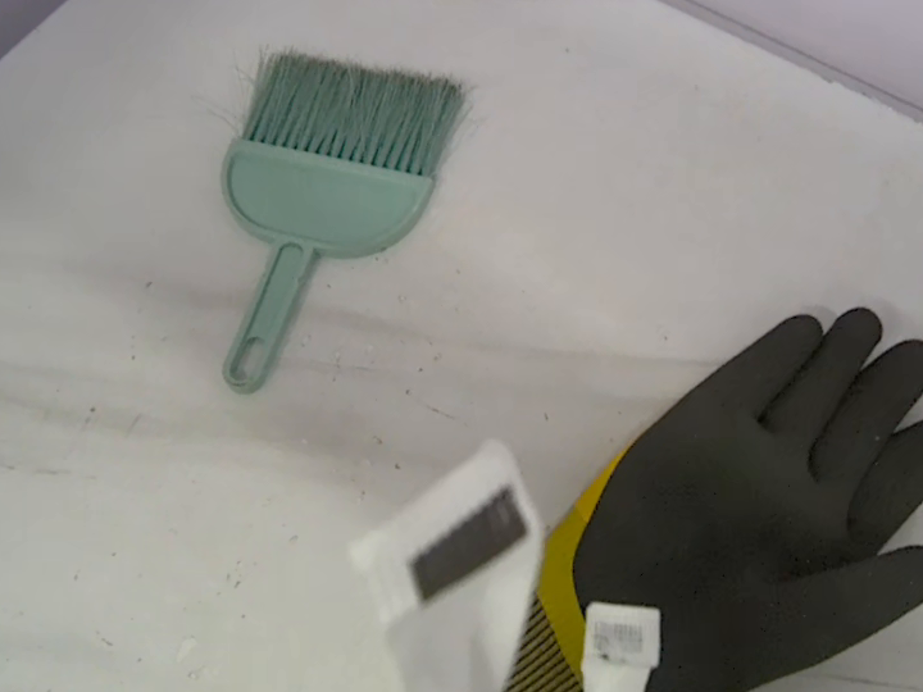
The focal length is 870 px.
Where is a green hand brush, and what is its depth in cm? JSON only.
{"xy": [340, 148], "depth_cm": 48.0}
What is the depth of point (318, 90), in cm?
50.1
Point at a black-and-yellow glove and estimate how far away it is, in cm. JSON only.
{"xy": [733, 526], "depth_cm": 35.8}
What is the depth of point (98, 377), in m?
0.440
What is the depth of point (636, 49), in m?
0.501
